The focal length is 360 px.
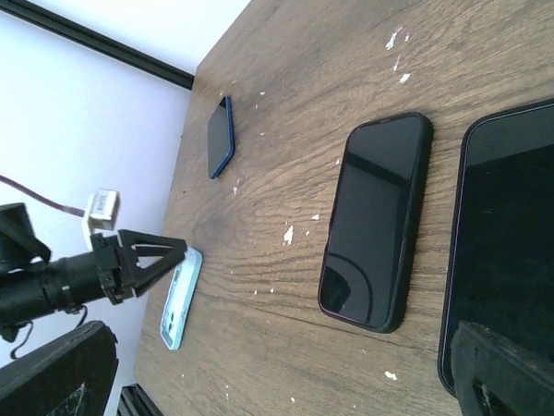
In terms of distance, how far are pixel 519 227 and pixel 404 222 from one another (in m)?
0.07

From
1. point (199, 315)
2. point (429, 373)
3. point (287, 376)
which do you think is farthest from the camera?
point (199, 315)

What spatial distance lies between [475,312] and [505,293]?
0.02 meters

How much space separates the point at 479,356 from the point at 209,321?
1.404ft

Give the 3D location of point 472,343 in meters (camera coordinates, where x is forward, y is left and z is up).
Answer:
(0.085, -0.047, -0.032)

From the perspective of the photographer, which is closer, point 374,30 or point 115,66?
point 374,30

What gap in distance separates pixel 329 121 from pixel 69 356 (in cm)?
31.2

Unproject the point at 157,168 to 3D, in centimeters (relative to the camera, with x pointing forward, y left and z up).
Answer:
(85.6, 28.4, 9.3)

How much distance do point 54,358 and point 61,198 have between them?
786mm

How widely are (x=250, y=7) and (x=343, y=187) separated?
0.50 metres

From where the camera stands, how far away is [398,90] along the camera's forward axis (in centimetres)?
28.0

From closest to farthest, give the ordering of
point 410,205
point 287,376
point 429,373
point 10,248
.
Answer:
point 429,373, point 410,205, point 287,376, point 10,248

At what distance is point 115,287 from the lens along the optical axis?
0.39 meters

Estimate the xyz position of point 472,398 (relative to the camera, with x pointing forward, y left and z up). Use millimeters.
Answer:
(84, -46, -45)

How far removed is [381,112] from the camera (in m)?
0.29

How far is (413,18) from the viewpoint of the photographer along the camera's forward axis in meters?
0.28

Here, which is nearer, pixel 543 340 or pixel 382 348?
pixel 543 340

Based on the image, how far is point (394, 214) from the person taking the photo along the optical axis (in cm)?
23.8

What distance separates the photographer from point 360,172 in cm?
27.5

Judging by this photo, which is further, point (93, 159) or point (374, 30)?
point (93, 159)

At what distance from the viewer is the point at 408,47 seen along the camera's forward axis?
0.28 meters

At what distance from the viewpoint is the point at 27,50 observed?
74.3 centimetres

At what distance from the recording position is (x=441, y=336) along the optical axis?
0.625ft
